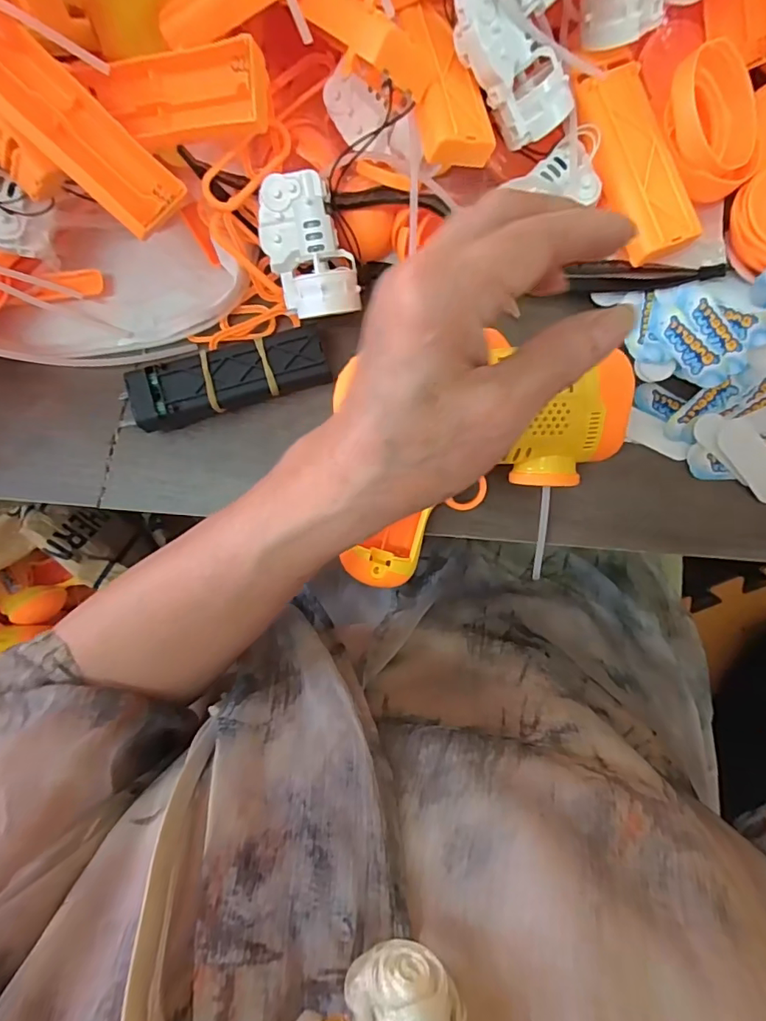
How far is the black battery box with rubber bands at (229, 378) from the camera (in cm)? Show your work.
Edges: (129, 407), (327, 352)
True span ≈ 11.6 cm
Span in pixels = √((327 - 129)² + (407 - 352)²) = 205 px
Focal length ≈ 500 px
Depth = focal length · true span / span in pixels = 500 · 11.6 / 205 = 28.3 cm
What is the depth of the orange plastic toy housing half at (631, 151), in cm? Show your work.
Edges: (602, 74), (665, 253)
True span ≈ 9.9 cm
Span in pixels = √((665 - 602)² + (253 - 74)²) = 190 px
Depth = focal length · true span / span in pixels = 500 · 9.9 / 190 = 26.1 cm
